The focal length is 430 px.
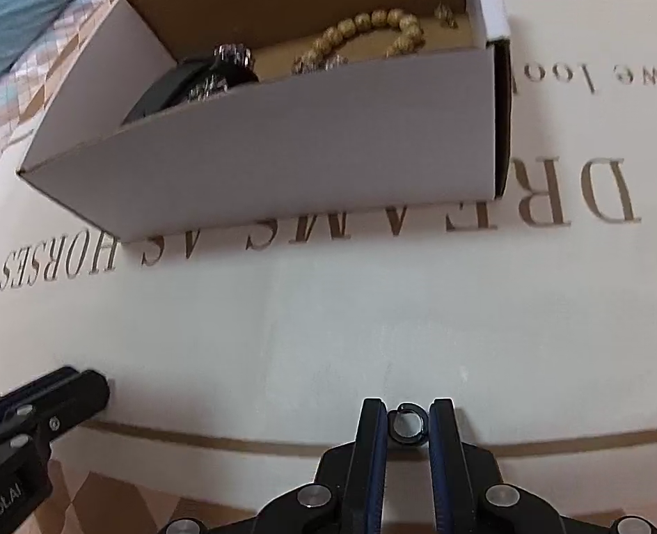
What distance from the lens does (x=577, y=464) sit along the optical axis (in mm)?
102

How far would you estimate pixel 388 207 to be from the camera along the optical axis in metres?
0.154

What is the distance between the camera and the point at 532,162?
142 millimetres

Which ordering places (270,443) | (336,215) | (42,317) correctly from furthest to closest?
(42,317), (336,215), (270,443)

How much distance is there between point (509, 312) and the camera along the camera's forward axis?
12.6 cm

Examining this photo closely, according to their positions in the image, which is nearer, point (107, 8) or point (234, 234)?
point (234, 234)

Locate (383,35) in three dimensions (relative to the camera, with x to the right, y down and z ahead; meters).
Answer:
(0.022, -0.115, 0.190)

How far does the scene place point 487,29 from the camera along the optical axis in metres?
0.081

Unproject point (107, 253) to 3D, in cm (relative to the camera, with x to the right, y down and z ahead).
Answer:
(-11.5, -0.9, 20.2)

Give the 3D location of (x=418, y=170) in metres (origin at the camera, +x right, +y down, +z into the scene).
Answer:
(0.028, -0.030, 0.131)

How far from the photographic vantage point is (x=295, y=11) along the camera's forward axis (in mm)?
195

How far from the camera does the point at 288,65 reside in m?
0.203

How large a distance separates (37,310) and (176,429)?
0.448 ft

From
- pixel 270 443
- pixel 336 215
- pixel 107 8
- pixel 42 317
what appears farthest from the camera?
pixel 107 8

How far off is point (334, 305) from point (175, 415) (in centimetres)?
7.7

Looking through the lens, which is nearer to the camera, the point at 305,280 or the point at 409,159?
the point at 409,159

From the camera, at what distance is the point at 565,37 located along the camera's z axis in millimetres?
160

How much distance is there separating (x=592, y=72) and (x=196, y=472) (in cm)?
23.1

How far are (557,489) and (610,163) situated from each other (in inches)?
4.62

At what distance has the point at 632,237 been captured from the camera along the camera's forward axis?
0.119 m

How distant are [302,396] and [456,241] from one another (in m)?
0.074

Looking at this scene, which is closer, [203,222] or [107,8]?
[203,222]

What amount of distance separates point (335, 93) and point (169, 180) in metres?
0.074
